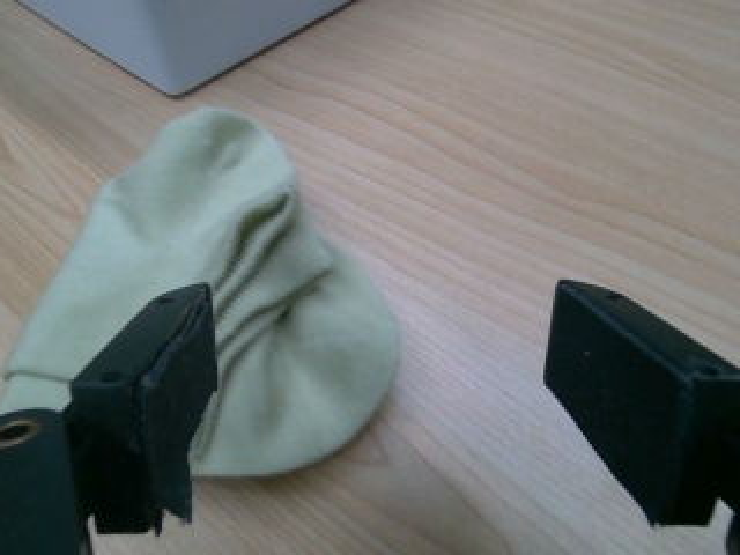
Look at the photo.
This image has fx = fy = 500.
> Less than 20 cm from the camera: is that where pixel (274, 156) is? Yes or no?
Yes.
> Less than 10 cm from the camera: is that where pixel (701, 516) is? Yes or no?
Yes.
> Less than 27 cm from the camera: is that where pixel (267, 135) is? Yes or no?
Yes.
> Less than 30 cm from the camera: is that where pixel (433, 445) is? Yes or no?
Yes.
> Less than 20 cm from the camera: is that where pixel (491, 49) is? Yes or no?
No.
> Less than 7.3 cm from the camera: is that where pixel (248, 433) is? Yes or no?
No.
